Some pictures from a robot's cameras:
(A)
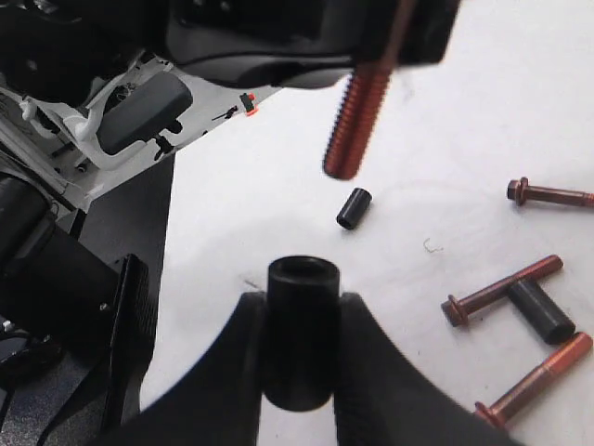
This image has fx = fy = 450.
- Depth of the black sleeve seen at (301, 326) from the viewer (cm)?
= 10.4
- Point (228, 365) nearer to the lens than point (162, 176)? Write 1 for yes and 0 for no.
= 1
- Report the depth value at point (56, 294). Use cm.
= 42.8
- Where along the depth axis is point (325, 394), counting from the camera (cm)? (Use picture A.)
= 11.0
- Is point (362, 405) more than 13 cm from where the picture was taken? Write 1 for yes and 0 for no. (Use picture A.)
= 0
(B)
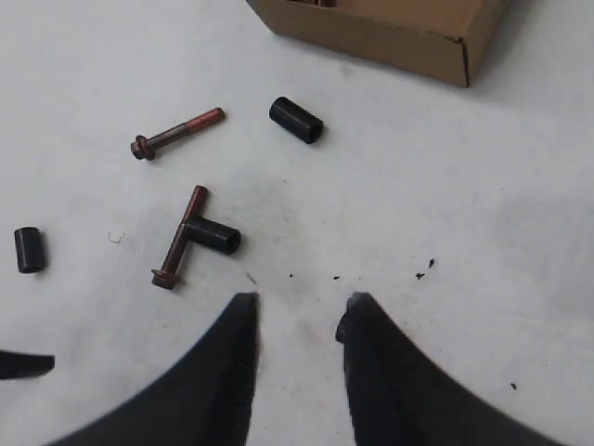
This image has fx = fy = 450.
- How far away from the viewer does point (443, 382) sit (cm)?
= 8.0
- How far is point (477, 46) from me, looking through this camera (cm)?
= 25.1
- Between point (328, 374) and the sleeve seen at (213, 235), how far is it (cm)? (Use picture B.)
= 11.2
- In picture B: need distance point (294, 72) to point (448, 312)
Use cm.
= 18.9
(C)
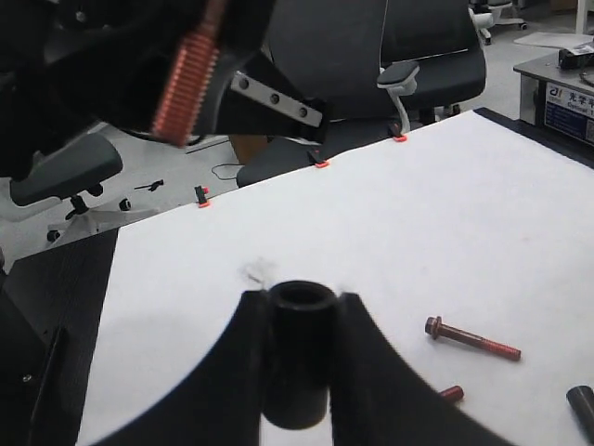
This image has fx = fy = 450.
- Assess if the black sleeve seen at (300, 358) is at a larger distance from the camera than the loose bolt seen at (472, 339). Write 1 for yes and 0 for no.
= 0
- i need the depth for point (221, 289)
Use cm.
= 51.8
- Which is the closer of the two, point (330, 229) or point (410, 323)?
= point (410, 323)
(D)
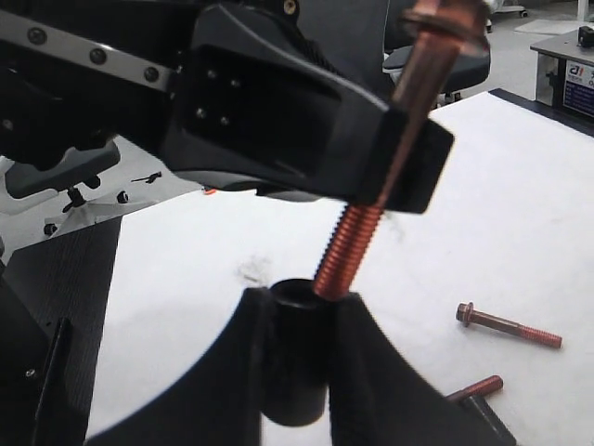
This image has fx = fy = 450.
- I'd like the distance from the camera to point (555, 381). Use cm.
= 31.3
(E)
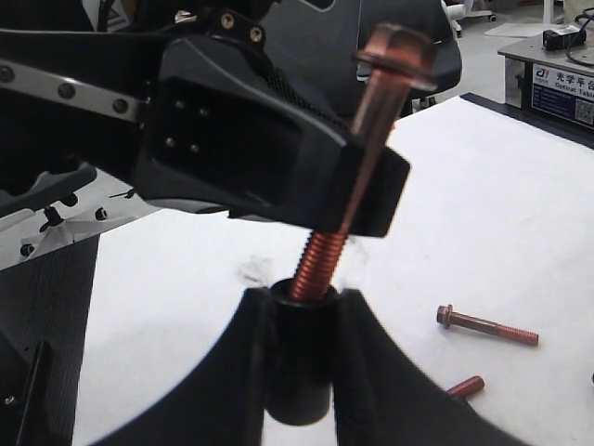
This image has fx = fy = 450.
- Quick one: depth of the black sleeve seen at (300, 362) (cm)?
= 10.6
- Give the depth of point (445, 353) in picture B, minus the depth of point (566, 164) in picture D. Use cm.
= -27.2
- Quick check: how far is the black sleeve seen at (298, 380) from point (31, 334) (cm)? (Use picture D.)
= 41.6
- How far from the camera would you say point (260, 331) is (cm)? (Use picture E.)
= 9.4
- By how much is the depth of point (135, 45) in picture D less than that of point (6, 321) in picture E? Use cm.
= 39.9
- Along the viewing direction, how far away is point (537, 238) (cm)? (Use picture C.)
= 47.2
